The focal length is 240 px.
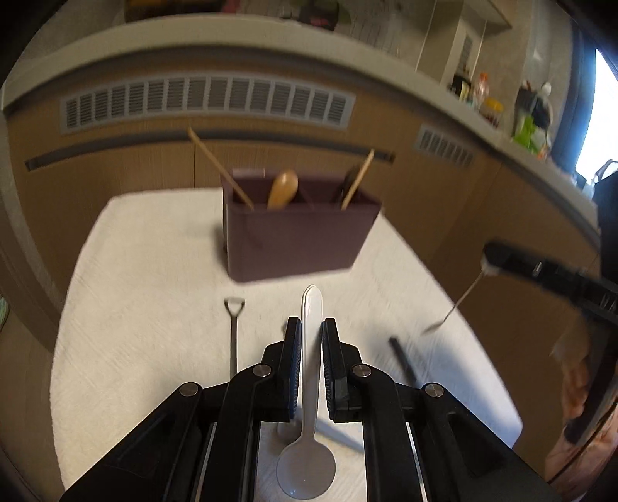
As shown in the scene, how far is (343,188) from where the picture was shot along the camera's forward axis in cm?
32.1

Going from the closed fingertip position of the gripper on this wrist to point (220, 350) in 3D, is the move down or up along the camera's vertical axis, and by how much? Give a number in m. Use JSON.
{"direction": "down", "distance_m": 0.050}

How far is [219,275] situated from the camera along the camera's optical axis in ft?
0.891

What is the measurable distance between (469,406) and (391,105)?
21.72 inches

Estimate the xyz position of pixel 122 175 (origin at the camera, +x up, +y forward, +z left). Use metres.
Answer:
(0.164, 0.328, 0.360)

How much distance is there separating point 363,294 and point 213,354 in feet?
0.659

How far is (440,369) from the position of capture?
241 mm

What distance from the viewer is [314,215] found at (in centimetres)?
24.1

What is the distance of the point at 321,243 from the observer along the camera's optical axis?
0.277 m

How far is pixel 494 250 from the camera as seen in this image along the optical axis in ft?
0.379

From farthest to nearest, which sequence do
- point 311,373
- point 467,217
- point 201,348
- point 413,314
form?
point 467,217
point 413,314
point 201,348
point 311,373

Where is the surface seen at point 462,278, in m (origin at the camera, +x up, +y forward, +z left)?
(-0.063, 0.768, -0.577)

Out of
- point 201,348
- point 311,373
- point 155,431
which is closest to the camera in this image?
point 155,431

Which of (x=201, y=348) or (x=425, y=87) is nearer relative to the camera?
(x=201, y=348)

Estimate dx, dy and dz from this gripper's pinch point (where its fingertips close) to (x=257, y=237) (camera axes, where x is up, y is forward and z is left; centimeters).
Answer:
(5.9, 10.2, 5.2)

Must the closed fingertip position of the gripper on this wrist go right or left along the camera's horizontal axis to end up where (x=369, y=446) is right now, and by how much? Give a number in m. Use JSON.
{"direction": "right", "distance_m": 0.017}

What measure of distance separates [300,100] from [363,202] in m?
0.235

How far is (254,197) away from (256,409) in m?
0.253

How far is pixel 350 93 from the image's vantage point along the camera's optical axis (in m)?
0.370

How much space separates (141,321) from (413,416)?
0.825 ft

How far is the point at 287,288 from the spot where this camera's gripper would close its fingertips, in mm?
158

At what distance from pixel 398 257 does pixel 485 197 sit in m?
0.559

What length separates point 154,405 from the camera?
0.472 feet

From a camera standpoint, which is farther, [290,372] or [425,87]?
[425,87]

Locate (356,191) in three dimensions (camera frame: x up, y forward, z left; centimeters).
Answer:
(9.7, 31.6, -6.4)

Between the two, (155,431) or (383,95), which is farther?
(383,95)

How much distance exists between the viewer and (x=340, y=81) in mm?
348
